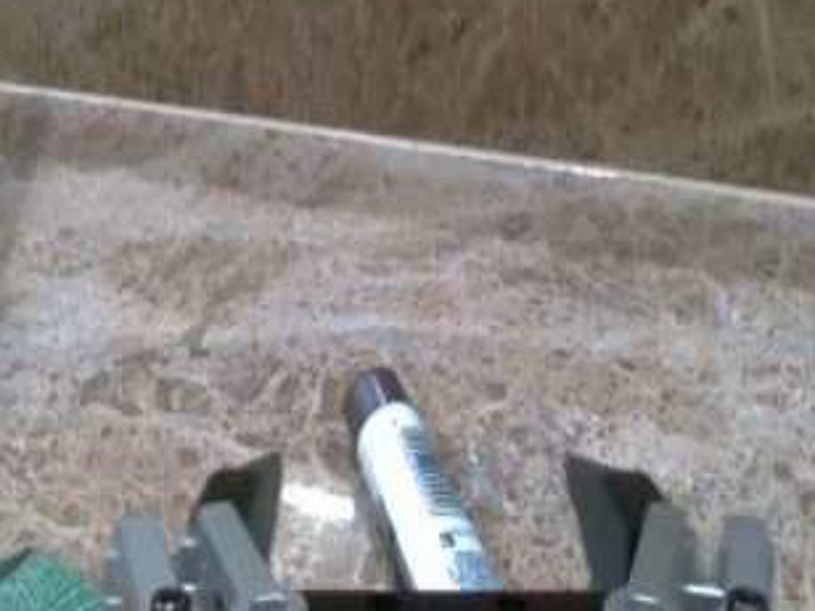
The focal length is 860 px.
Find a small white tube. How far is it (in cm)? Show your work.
Location: (414, 490)
Endpoints: (372, 507), (447, 472)
Size in pixels = sqrt((447 - 372)^2 + (507 - 472)^2) = 83 px
Real size ≈ 2.3 cm
Distance = focal length * real size / size in pixels = 860 * 2.3 / 83 = 23.8 cm
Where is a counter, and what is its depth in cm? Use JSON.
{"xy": [800, 361], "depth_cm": 30.0}
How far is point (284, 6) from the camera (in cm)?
39.6
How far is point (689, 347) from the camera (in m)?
0.308
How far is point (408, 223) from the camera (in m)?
0.365
